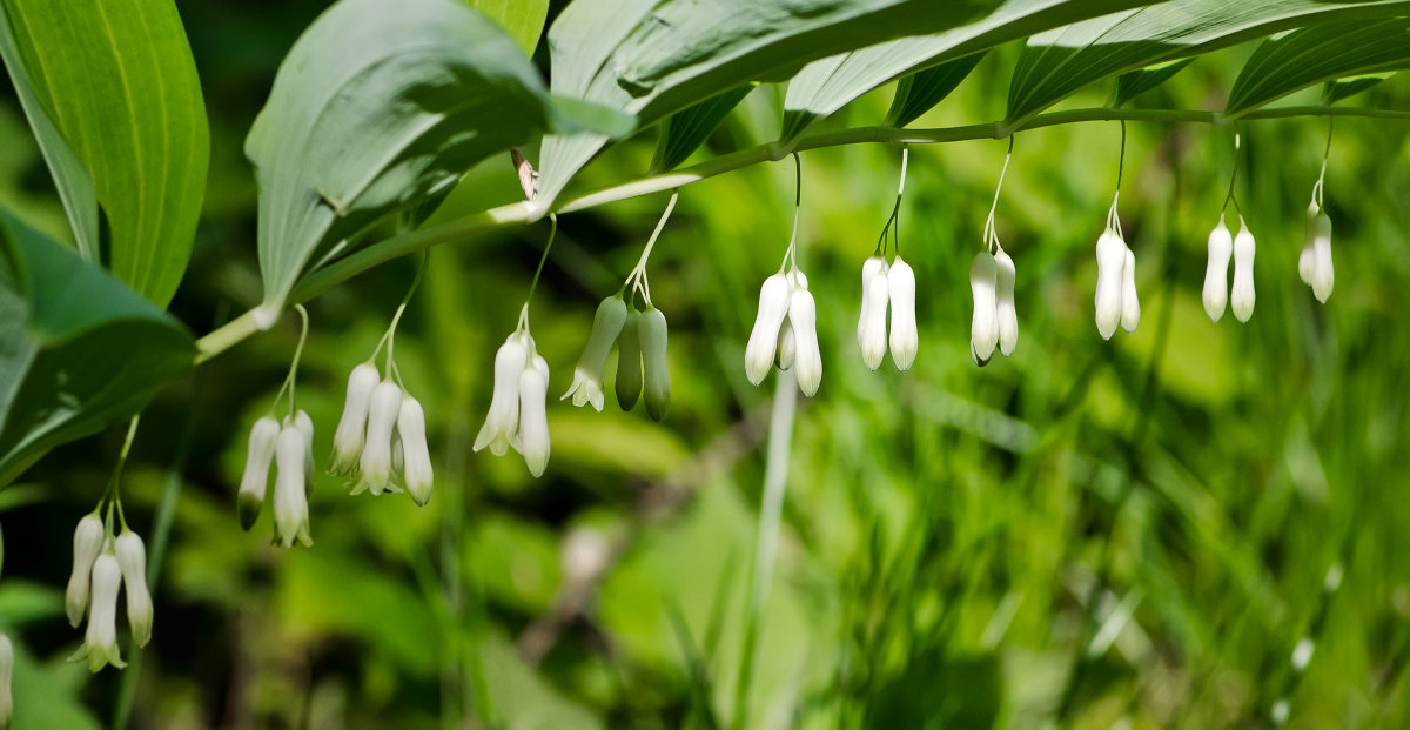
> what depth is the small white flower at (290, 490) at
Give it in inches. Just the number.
7
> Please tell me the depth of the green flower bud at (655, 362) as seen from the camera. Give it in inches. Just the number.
8
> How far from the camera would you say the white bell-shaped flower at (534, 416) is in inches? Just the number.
7
